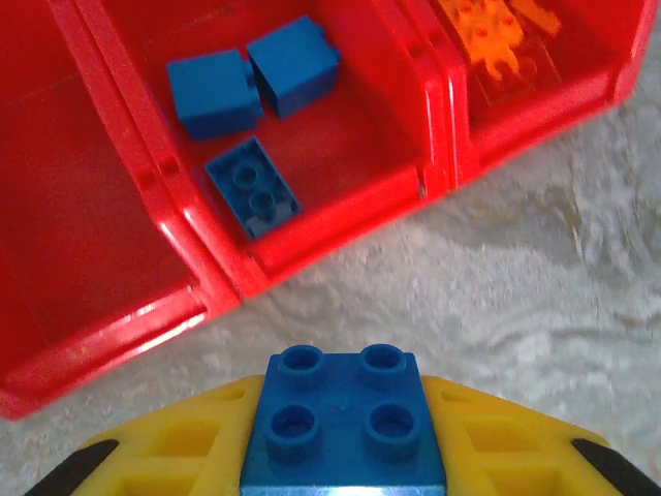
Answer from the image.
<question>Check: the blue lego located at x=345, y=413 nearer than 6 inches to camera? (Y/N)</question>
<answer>Y</answer>
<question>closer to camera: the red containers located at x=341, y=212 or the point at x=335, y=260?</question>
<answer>the red containers located at x=341, y=212</answer>
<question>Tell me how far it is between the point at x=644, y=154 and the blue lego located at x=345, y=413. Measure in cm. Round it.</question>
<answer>28 centimetres</answer>
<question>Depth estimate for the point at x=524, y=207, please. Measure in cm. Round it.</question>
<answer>25 centimetres</answer>
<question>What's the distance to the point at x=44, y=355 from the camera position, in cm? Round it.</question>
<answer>18 centimetres</answer>
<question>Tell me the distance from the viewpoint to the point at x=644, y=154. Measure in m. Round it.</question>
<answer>0.26 metres</answer>
